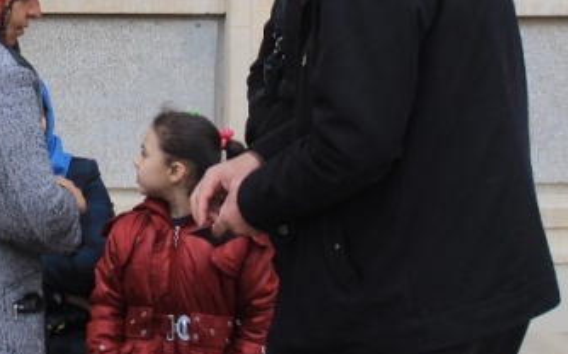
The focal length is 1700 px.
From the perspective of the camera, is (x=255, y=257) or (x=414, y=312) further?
(x=255, y=257)

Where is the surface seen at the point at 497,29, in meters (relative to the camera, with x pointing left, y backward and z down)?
(-0.41, -3.34, -0.29)

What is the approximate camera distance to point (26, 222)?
133 inches

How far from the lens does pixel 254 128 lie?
473 centimetres

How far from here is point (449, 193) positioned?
3.30 metres

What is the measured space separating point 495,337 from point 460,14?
2.22 ft

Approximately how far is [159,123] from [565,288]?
2780 mm

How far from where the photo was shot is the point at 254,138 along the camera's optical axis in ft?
15.5

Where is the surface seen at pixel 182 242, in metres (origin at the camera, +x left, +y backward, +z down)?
(0.26, -4.28, 0.17)

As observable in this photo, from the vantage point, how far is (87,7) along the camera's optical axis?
250 inches

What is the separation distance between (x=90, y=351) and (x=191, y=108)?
2322 mm

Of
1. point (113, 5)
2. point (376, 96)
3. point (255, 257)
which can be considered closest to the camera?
point (376, 96)

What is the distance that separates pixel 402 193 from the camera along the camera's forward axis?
329 centimetres

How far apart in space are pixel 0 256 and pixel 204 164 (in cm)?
92

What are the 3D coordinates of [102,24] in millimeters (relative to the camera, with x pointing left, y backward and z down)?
(688, -6432, -579)

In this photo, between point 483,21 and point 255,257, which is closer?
point 483,21

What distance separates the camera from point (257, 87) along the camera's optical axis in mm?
5042

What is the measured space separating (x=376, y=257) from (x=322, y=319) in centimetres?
17

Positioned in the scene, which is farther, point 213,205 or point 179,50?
point 179,50

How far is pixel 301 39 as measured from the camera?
11.6 feet

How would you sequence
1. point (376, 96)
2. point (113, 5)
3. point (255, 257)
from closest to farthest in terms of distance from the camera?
1. point (376, 96)
2. point (255, 257)
3. point (113, 5)

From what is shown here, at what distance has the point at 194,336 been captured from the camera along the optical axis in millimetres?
4289

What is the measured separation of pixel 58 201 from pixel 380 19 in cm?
76
